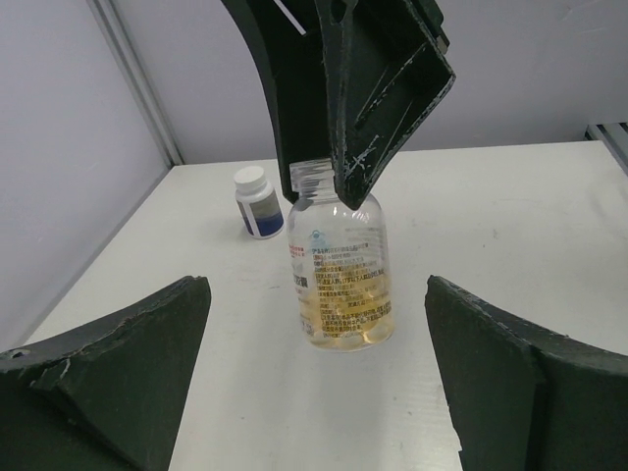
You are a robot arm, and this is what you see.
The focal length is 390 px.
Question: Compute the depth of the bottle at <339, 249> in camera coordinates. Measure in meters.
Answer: 0.18 m

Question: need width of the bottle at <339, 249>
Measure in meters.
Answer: 0.05 m

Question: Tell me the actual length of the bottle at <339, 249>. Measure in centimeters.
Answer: 9 cm

